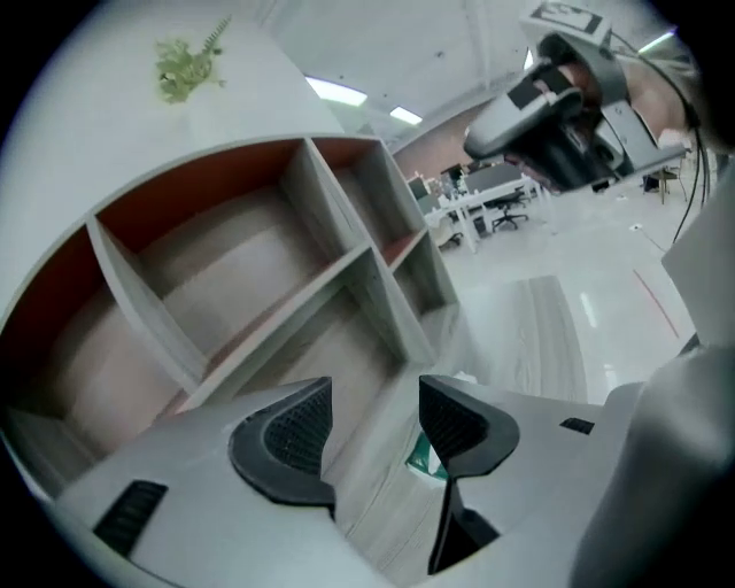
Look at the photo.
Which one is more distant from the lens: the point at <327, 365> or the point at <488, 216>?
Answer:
The point at <488, 216>
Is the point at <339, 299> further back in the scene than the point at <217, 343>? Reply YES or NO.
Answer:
YES
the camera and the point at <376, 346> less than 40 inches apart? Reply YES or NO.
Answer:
YES
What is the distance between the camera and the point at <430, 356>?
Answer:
16.1 inches
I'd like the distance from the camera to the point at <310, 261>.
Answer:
13.9 inches
